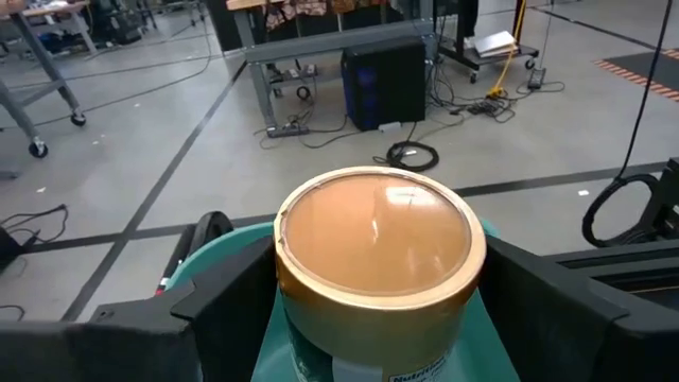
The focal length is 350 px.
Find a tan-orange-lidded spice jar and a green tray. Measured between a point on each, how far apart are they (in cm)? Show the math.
Tan-orange-lidded spice jar: at (380, 240), depth ~ 9.6 cm
Green tray: at (480, 362), depth ~ 15.9 cm
Gap across the image ~ 8.5 cm
Depth gap = 15.9 - 9.6 = 6.3 cm
Total distance = sqrt(gap across the image**2 + depth gap**2) = sqrt(8.5**2 + 6.3**2) = 10.6 cm
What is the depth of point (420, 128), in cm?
217.4
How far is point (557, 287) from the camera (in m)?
0.069
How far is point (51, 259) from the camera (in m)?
1.676
